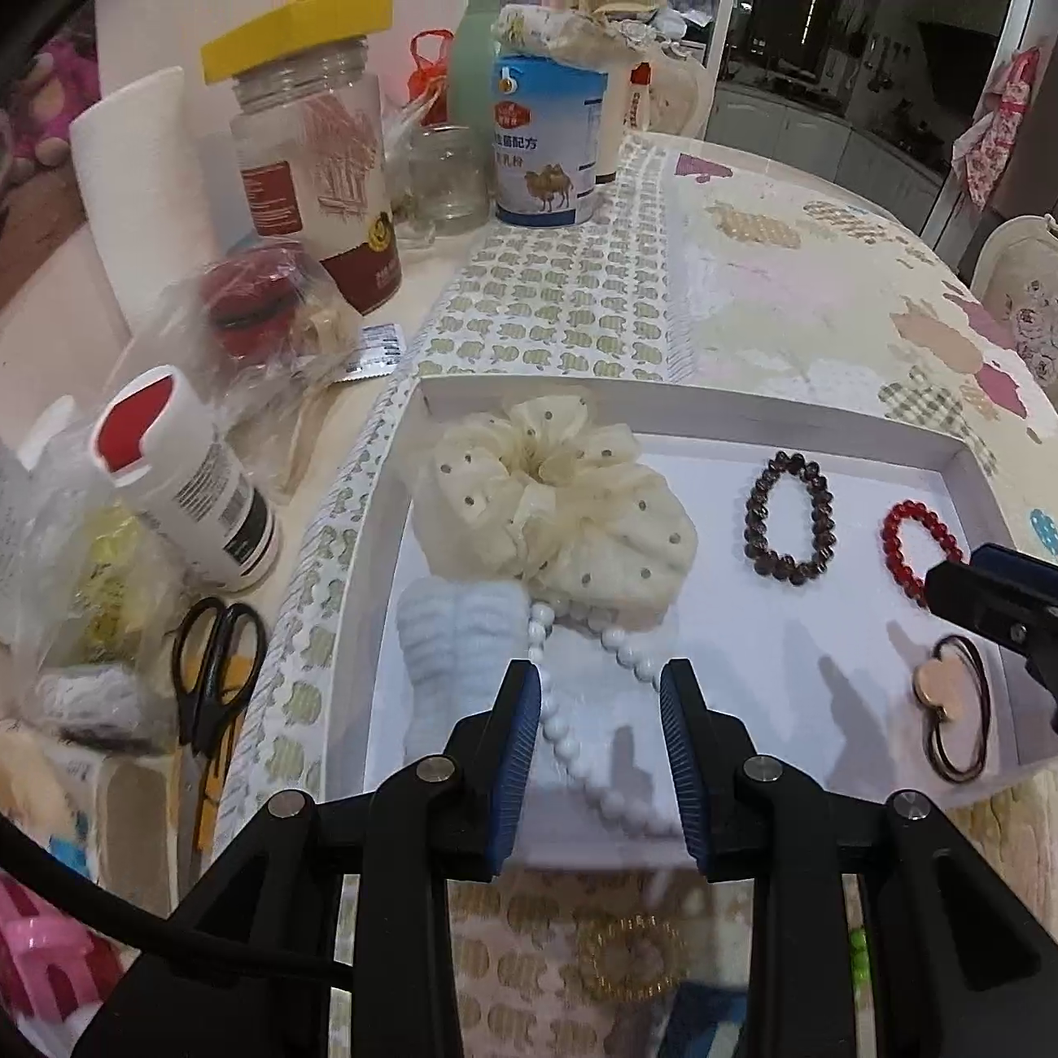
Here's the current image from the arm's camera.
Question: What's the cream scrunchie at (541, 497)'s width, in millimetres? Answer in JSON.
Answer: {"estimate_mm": 108}

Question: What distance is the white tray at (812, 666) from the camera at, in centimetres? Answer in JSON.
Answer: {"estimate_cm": 20.7}

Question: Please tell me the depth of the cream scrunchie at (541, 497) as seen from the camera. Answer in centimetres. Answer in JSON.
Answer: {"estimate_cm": 19.0}

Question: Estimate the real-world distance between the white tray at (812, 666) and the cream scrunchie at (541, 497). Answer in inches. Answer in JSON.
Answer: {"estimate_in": 5.5}

